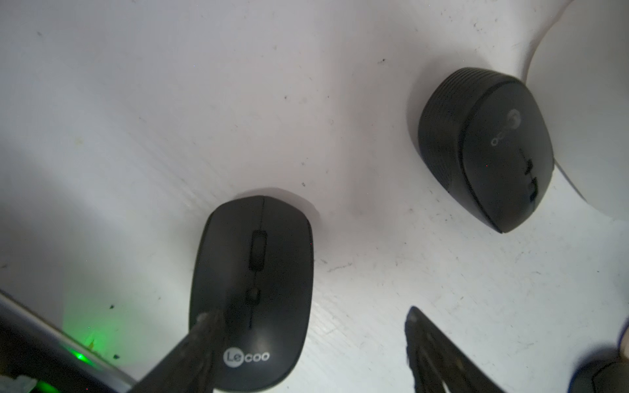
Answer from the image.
[request] Would you say the black mouse at pixel (254, 268) is less than 50 mm from the gripper's fingertips? Yes or no?
[reply] yes
